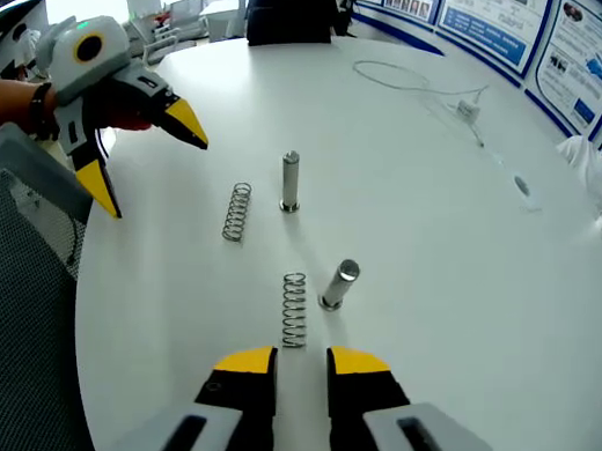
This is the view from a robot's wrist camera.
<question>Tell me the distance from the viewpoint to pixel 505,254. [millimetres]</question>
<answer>196 mm</answer>
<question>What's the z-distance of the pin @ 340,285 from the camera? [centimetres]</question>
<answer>12 cm</answer>
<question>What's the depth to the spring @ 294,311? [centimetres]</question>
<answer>16 cm</answer>
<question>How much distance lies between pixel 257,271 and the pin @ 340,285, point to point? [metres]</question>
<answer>0.07 m</answer>
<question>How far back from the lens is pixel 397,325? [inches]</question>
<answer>6 in</answer>
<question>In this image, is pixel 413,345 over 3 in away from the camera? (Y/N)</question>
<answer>Y</answer>
